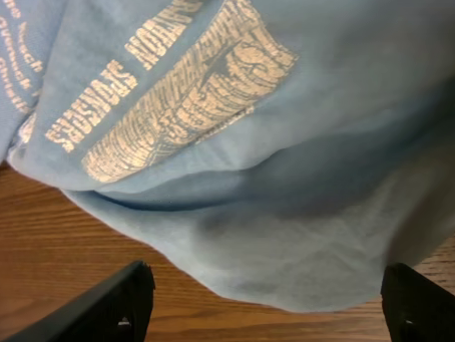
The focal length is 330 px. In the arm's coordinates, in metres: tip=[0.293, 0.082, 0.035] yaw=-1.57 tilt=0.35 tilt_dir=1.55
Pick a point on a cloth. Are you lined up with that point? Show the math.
Cloth: pixel (286, 124)
Where the gripper would land: (289, 232)
Offset right in the image: about -0.003 m
Offset up in the image: about 0.039 m
Image right, in the arm's axes = (cos(yaw), sin(yaw)) = (cos(-1.57), sin(-1.57)) = (0.001, -1.000)
Image up, in the arm's axes = (-sin(yaw), cos(yaw)) = (1.000, 0.001)
Move = offset right * image right + offset up * image up = -0.003 * (0.001, -1.000) + 0.039 * (1.000, 0.001) = (0.039, 0.003) m
Goal = tip + move = (0.293, 0.082) + (0.039, 0.003) = (0.332, 0.085) m
Length of the move = sqrt(0.039^2 + 0.003^2) = 0.039 m
Lined up (within 0.02 m)? 0.039 >= 0.02, so no
